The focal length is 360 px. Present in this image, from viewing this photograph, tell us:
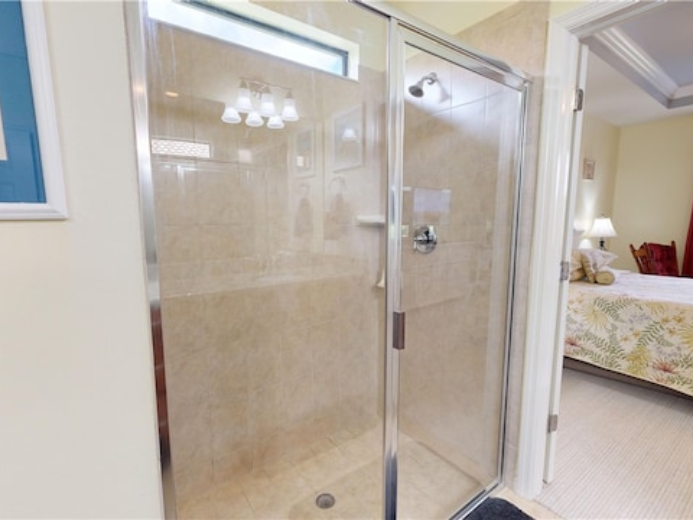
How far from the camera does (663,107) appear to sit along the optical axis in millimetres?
4045

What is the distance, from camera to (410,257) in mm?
1467

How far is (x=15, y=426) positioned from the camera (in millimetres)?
538

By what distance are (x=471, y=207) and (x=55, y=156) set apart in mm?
1434

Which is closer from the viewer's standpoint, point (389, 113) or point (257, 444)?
point (389, 113)

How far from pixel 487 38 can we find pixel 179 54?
129 centimetres

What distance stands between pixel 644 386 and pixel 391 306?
2379 millimetres

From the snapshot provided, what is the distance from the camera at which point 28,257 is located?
0.52 metres

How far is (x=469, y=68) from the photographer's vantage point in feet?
4.49

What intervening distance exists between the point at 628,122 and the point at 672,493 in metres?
4.70

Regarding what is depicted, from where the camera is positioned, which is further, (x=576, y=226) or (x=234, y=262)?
(x=576, y=226)

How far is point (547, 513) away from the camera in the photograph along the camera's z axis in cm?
150

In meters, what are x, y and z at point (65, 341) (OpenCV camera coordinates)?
(-0.44, 0.13, 0.56)

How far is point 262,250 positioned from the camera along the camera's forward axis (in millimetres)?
1641

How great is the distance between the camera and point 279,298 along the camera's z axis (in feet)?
5.57

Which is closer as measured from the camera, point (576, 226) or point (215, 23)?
point (215, 23)

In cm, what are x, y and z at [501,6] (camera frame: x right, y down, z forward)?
(65, -106, 148)

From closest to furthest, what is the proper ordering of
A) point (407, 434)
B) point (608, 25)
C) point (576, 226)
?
point (608, 25) → point (407, 434) → point (576, 226)

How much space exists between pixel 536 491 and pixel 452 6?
7.41 ft

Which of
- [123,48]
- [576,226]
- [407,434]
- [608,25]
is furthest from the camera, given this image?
[576,226]

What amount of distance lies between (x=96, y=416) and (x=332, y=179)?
1.37m

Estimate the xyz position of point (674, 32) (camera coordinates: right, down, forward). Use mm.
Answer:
(2377, -1648, 2565)

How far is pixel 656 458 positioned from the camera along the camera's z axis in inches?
72.6
